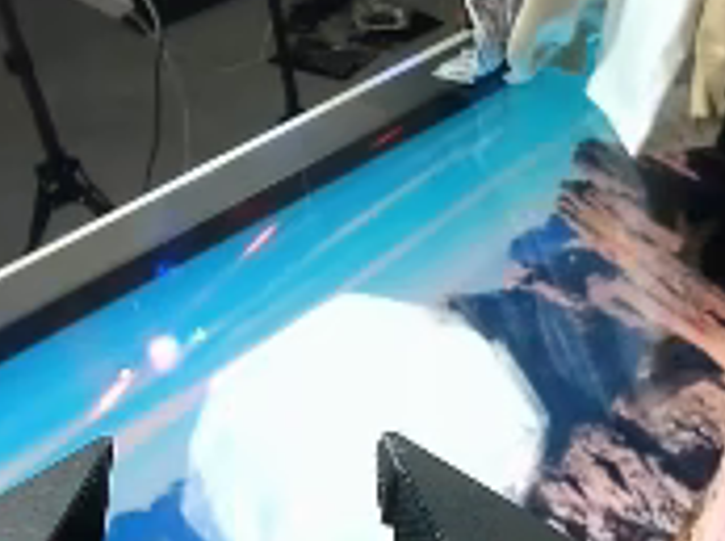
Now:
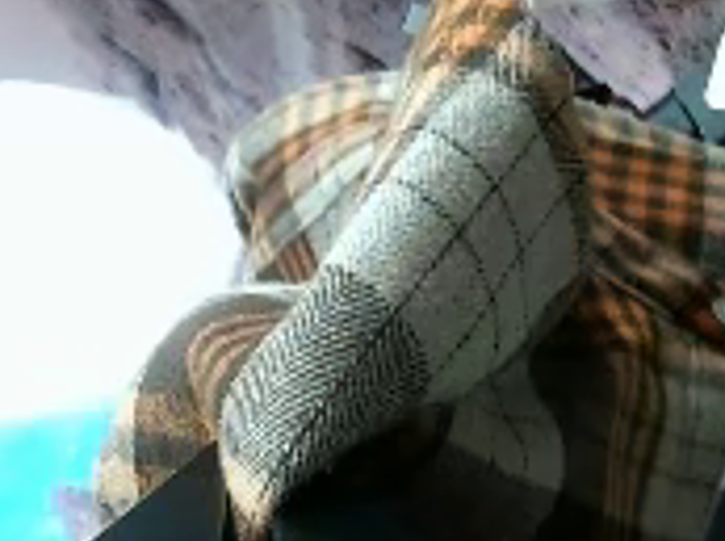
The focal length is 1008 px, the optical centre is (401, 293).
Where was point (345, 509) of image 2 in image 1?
on the gripper
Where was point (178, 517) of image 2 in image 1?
on the gripper
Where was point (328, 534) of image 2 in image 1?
on the gripper
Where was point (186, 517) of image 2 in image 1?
on the gripper
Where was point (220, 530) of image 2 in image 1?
on the gripper
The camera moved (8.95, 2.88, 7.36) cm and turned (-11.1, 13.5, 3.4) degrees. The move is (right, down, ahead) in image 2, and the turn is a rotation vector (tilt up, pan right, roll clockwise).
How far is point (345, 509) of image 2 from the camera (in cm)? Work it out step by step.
In image 1: it moves with the camera, so can't triangulate
Depth: about 13.1 cm
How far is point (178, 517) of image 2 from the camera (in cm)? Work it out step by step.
In image 1: it moves with the camera, so can't triangulate
Depth: about 12.5 cm
